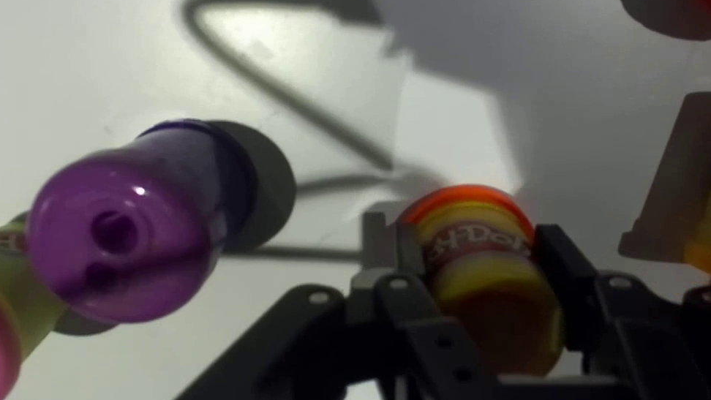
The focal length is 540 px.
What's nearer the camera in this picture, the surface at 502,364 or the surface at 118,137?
surface at 502,364
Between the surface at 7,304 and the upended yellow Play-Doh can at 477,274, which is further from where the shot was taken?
surface at 7,304
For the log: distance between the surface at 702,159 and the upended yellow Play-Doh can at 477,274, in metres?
0.103
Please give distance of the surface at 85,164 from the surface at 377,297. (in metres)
0.076
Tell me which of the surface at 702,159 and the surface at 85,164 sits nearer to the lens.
surface at 85,164
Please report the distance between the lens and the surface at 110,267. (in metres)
0.136
